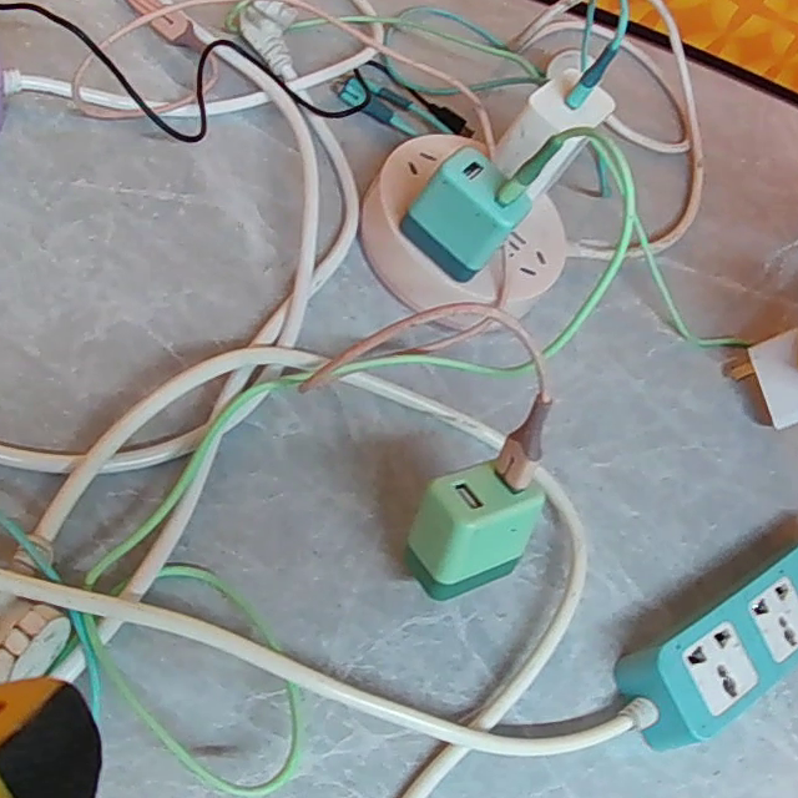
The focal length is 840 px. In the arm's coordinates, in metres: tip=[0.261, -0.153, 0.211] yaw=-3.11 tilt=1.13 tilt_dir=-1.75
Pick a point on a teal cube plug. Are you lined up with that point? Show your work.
Teal cube plug: at (474, 523)
Spot straight below the gripper: (151, 759)
Gap right in the picture ~ 0.094 m
Gap up in the picture ~ 0.084 m
Picture right, in the arm's axes = (cos(yaw), sin(yaw)) = (cos(-3.11), sin(-3.11)) = (-1.000, -0.032)
Picture up, in the arm's axes = (-sin(yaw), cos(yaw)) = (0.032, -1.000)
Move = gap right * picture right + gap up * picture up = 0.094 * (-1.000, -0.032) + 0.084 * (0.032, -1.000) = (-0.091, -0.087) m
New position = tip + move = (0.261, -0.153) + (-0.091, -0.087) = (0.170, -0.240) m
Length of the move = sqrt((-0.091)**2 + (-0.087)**2) = 0.126 m
Lined up (within 0.02 m)? 0.126 >= 0.02, so no
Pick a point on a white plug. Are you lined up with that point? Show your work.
White plug: at (551, 106)
Spot straight below the gripper: (151, 759)
Gap right in the picture ~ 0.132 m
Gap up in the picture ~ 0.279 m
Picture right, in the arm's axes = (cos(yaw), sin(yaw)) = (cos(-3.11), sin(-3.11)) = (-1.000, -0.032)
Picture up, in the arm's axes = (-sin(yaw), cos(yaw)) = (0.032, -1.000)
Move = gap right * picture right + gap up * picture up = 0.132 * (-1.000, -0.032) + 0.279 * (0.032, -1.000) = (-0.123, -0.283) m
New position = tip + move = (0.261, -0.153) + (-0.123, -0.283) = (0.138, -0.436) m
Length of the move = sqrt((-0.123)**2 + (-0.283)**2) = 0.309 m
Lined up (within 0.02 m)? 0.309 >= 0.02, so no
